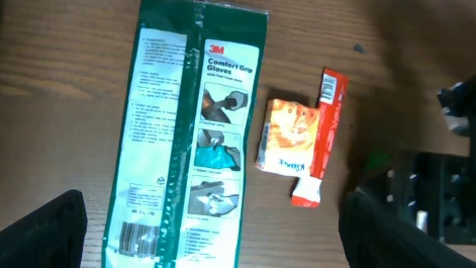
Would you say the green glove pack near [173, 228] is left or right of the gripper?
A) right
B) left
B) left
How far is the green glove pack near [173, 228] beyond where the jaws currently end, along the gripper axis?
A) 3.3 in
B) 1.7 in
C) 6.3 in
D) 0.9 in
C) 6.3 in
